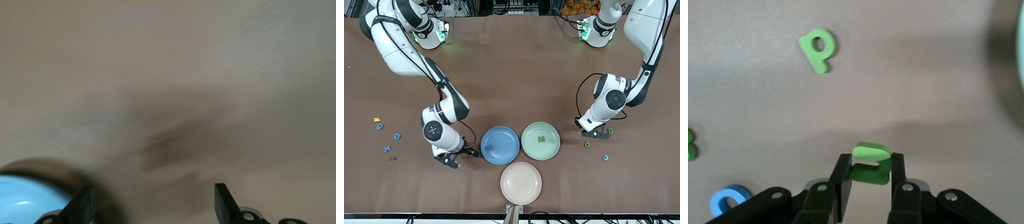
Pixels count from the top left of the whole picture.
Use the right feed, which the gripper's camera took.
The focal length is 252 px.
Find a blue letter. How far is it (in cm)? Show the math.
Location: (729, 198)
Endpoints: (710, 208), (745, 188)
Apparent span = √((745 - 710)² + (208 - 188)²) = 40 px
Physical span ≈ 3.3 cm
Distance from the camera = focal length × physical span / apparent span = 252 × 3.3 / 40 = 20.8 cm
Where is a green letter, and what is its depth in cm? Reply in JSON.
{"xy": [872, 173], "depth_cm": 15.3}
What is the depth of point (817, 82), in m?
0.205
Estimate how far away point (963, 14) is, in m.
0.196
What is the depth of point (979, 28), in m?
0.198
